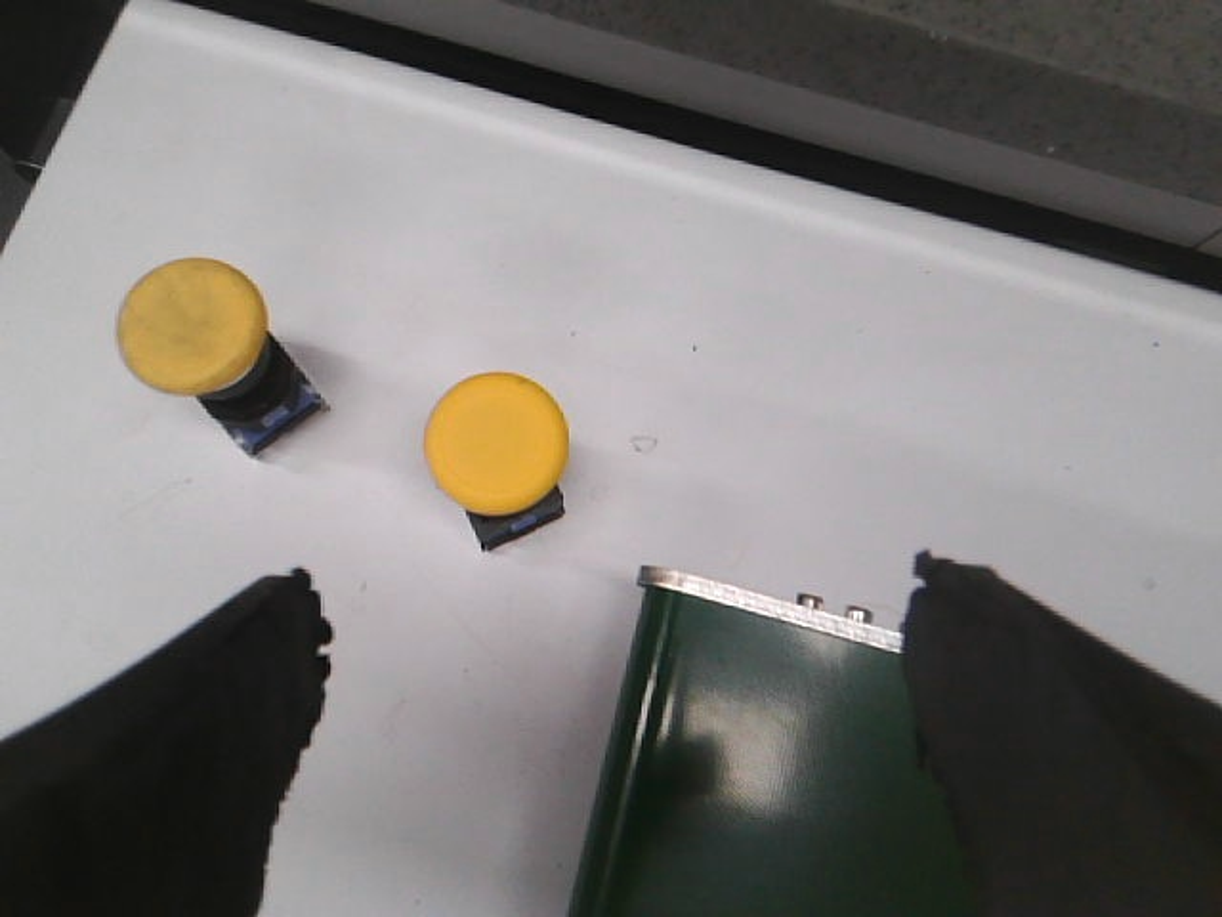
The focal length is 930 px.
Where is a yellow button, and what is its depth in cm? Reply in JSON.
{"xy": [499, 430], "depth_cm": 24.8}
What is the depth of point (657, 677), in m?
0.240
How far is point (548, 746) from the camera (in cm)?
29.4
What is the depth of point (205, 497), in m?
0.309
